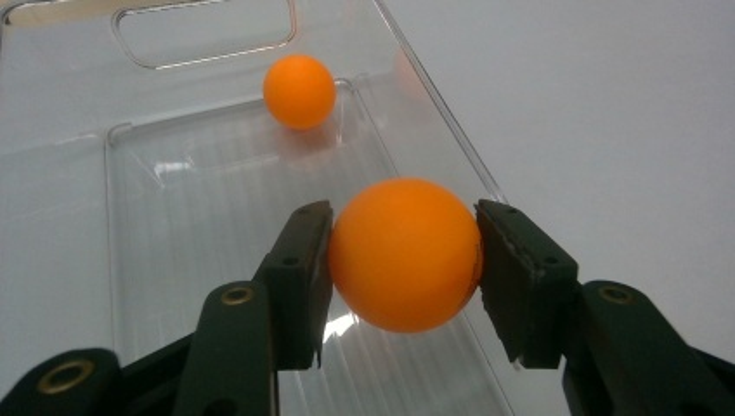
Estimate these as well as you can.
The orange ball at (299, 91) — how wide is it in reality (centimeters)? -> 3.8 cm
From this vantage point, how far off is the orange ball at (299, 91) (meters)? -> 0.195 m
